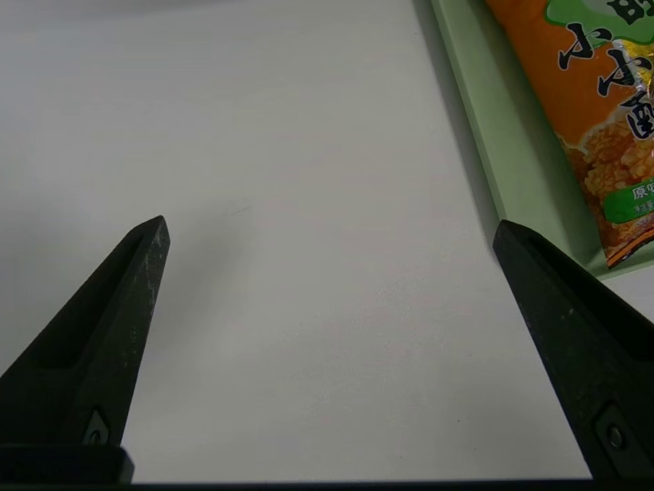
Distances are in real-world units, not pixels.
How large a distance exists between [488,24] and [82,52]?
0.830 ft

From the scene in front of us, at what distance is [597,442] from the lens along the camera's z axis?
86mm

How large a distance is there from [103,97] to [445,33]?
211 millimetres

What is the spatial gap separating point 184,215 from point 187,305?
0.049m

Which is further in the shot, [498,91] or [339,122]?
[498,91]

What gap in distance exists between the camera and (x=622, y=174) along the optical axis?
0.253 m

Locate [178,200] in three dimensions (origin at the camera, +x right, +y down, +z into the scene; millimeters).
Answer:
(-83, -25, 239)

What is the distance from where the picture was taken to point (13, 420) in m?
0.062

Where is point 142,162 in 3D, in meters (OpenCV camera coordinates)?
(-0.103, -0.046, 0.238)

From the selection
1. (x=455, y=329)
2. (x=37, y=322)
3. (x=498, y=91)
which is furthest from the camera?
(x=498, y=91)

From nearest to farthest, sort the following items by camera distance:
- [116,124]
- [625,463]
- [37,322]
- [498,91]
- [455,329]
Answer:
[625,463] → [37,322] → [116,124] → [455,329] → [498,91]

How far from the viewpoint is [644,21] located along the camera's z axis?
25.3 cm

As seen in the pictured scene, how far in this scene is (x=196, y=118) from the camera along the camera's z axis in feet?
0.814

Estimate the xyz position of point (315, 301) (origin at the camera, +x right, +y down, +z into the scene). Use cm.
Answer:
(-0.7, 3.1, 24.6)

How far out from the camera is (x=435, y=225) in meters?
0.268

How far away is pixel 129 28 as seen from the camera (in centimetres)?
24.8

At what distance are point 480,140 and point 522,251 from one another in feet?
0.579

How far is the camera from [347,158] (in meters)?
0.263

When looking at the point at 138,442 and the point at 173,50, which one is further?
the point at 173,50

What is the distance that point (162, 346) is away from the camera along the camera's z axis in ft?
0.742

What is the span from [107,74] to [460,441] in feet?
0.947

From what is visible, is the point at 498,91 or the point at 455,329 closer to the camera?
the point at 455,329

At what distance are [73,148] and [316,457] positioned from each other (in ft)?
0.702
